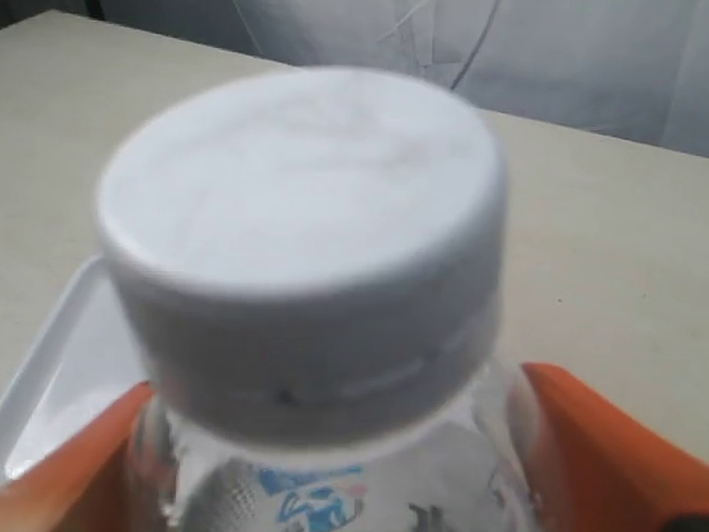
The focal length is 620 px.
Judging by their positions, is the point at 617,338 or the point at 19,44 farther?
the point at 19,44

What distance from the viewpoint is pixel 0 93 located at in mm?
615

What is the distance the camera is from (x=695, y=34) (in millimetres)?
490

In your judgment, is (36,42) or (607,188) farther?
(36,42)

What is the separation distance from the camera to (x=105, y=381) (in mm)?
353

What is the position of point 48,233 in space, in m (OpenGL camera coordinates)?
(-0.214, 0.023, -0.438)

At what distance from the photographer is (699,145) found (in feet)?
1.758

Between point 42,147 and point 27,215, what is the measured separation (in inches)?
4.12

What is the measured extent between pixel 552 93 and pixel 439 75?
12.0cm

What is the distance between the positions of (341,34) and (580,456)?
66.4 cm

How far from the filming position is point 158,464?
0.305 feet

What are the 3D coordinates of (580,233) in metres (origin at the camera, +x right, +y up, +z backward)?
(0.162, 0.023, -0.452)

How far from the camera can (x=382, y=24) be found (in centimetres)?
65.3

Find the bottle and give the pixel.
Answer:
(348,507)

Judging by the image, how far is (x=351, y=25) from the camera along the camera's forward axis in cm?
67.8

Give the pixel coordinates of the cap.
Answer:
[303,214]

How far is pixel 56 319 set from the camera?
0.381 meters
